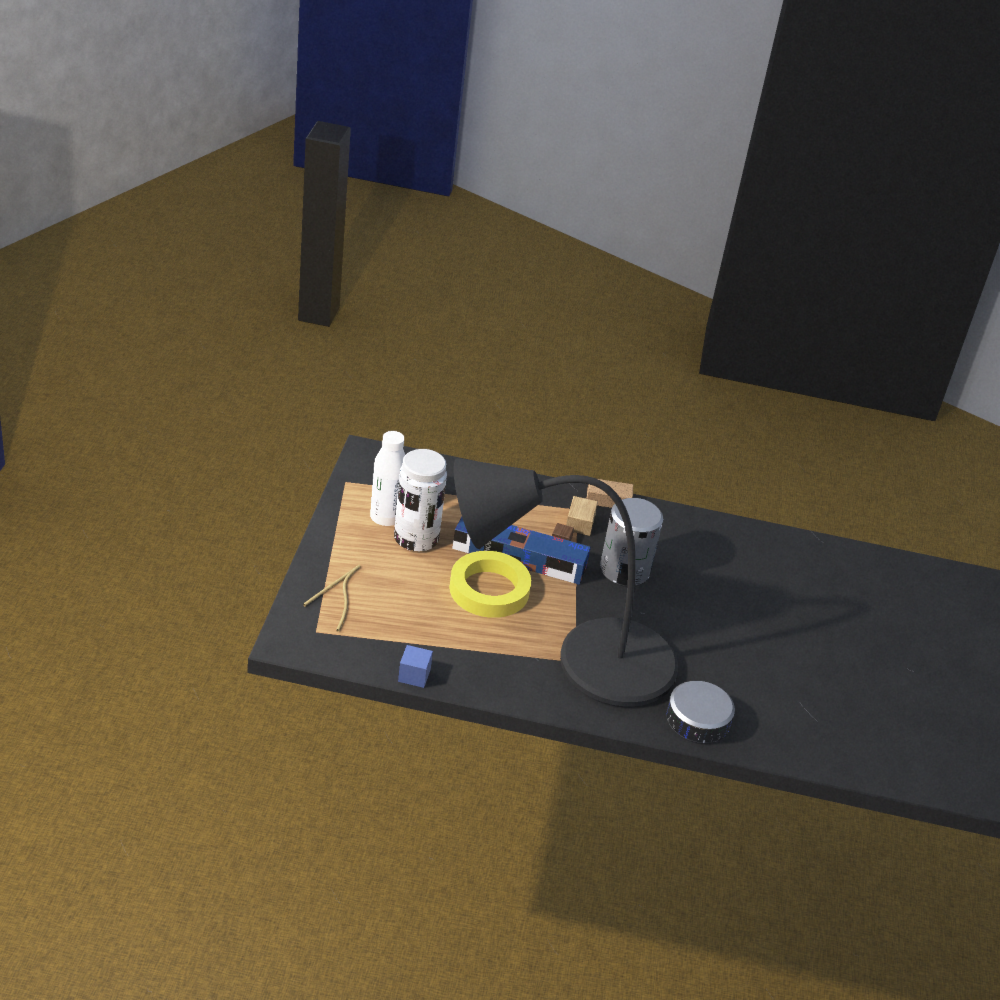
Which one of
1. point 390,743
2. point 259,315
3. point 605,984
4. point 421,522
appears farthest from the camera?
point 259,315

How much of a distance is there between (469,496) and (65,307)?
2.61 m

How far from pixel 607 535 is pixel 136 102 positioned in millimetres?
2895

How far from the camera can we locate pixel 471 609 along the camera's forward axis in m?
2.17

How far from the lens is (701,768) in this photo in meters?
2.02

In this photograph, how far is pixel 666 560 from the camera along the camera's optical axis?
7.565ft

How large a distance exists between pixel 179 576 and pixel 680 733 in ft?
5.55

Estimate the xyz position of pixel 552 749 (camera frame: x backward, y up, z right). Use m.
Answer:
(-3.168, -0.503, 0.106)

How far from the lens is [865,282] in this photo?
13.225 feet

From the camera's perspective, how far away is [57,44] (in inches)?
165.85

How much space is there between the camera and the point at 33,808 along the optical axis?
2.90 meters

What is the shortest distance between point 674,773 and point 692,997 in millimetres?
515

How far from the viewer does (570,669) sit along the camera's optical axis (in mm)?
2083

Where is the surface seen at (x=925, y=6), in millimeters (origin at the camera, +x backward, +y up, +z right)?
(-3583, 1126, 971)

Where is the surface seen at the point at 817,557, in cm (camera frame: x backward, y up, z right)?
(-235.2, -8.6, 47.6)

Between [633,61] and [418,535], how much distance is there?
8.374 feet

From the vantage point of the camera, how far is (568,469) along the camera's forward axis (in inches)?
153.27

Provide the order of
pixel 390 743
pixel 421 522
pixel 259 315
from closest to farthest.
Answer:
pixel 421 522 < pixel 390 743 < pixel 259 315

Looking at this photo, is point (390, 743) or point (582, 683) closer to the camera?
point (582, 683)

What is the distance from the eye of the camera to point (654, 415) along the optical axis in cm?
411.7

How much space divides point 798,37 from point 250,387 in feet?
5.21

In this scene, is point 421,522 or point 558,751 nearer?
point 421,522

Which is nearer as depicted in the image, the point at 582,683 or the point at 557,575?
the point at 582,683
